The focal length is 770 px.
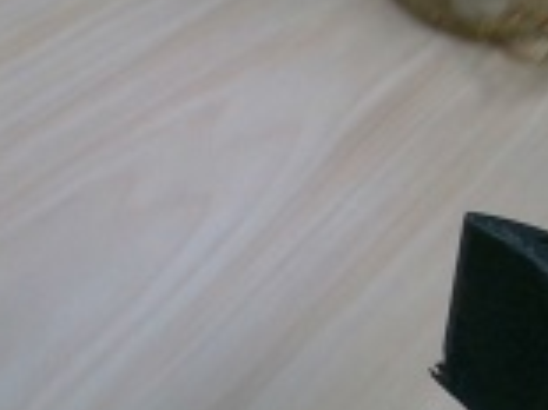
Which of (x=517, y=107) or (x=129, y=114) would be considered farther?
(x=517, y=107)

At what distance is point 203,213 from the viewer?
0.717 ft

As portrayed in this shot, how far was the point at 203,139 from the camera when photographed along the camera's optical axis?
0.769 feet

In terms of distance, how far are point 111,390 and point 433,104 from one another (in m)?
0.144

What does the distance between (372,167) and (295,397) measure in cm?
8.0

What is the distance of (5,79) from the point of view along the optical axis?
0.762 ft

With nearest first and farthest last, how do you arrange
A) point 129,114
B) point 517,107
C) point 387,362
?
point 387,362, point 129,114, point 517,107

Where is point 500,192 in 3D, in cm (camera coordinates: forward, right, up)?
(24.6, 6.7, 0.4)

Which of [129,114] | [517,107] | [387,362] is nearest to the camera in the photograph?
[387,362]

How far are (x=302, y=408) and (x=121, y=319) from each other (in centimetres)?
5.0

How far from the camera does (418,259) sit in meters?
0.225

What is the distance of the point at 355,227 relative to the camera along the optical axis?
0.744 feet

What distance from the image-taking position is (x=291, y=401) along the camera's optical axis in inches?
7.54

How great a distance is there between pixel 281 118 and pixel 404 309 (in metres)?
0.072

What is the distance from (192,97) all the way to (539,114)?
0.115 metres

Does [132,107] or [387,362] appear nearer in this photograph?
[387,362]

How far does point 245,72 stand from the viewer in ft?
0.836

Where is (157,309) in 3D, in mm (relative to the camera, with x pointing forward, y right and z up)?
(198, -31, -27)

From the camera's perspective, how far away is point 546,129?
0.874ft

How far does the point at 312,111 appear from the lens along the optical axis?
25.0 centimetres

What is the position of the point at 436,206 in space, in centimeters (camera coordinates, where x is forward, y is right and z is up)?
(23.8, 4.7, -0.1)

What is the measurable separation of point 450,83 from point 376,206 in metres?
0.063

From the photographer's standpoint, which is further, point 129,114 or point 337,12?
point 337,12
